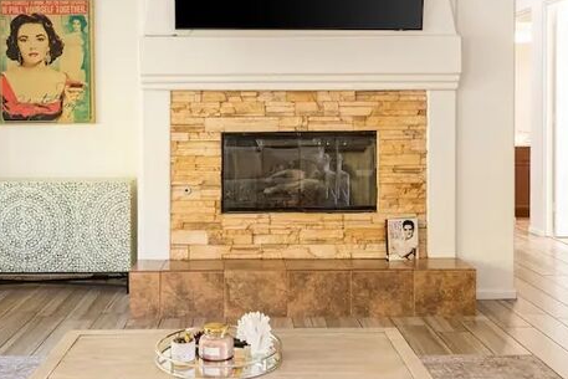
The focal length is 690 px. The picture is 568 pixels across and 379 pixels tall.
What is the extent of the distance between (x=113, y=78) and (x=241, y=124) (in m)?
1.27

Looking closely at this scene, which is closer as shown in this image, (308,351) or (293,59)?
(308,351)

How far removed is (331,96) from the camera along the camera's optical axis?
4.35 meters

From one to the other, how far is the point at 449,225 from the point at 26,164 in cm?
302

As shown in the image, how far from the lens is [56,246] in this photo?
15.1ft

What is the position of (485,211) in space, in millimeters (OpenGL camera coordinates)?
(1280, -127, -4578)

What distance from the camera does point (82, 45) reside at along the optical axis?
16.2 ft

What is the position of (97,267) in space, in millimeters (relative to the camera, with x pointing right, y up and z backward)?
(-1254, -514, -4657)

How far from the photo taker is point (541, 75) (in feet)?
22.1

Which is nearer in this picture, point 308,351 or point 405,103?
point 308,351

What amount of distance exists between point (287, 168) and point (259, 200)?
10.8 inches

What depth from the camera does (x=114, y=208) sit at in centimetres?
462

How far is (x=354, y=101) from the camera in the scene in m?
4.37

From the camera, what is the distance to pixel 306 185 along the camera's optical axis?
14.7 ft

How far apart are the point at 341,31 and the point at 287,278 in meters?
1.52

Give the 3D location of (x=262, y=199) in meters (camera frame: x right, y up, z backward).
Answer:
(-0.14, -0.05, -4.45)

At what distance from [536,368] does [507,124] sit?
171cm

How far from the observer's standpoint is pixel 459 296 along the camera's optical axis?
4220 millimetres

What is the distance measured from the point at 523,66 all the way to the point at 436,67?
4997 millimetres

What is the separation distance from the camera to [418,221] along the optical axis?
4460mm
